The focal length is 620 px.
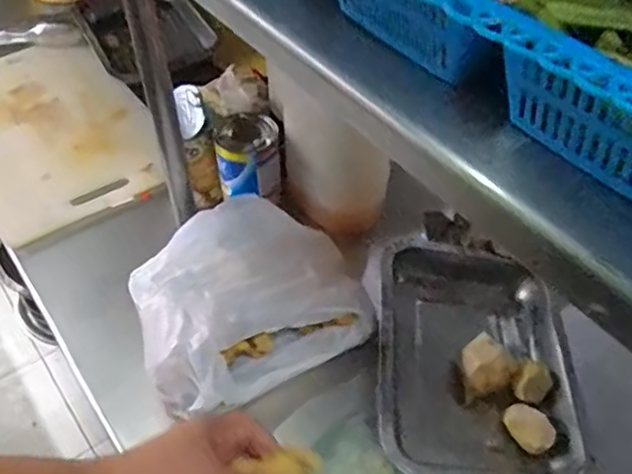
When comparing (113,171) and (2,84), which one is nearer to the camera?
(113,171)

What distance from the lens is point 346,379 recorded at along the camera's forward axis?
0.604m

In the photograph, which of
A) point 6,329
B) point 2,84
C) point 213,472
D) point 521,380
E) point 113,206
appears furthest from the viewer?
point 6,329

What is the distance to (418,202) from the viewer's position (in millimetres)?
719

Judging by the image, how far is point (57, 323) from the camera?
2.368ft

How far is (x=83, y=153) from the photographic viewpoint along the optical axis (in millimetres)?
802

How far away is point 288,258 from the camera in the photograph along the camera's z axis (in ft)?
2.003

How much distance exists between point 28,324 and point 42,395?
265 mm

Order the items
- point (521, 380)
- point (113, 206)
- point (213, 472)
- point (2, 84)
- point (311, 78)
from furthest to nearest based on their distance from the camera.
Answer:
point (2, 84) > point (113, 206) > point (311, 78) > point (521, 380) > point (213, 472)

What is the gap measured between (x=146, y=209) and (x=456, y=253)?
373 mm

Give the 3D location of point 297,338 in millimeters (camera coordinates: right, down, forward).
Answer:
(-18, 99, 606)

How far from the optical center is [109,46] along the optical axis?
938 mm

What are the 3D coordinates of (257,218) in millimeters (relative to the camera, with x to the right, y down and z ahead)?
(-60, -19, 632)

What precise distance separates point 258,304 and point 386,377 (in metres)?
0.132

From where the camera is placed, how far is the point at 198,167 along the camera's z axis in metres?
0.708

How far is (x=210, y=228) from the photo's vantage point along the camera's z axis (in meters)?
0.616

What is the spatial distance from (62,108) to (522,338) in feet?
2.231

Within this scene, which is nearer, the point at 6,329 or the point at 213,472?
the point at 213,472

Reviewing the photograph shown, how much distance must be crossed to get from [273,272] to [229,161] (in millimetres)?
155

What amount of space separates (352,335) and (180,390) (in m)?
0.164

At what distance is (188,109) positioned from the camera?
2.216 ft

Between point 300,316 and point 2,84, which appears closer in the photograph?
point 300,316

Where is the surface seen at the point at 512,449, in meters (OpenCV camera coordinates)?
(0.177, 0.192, 0.560)
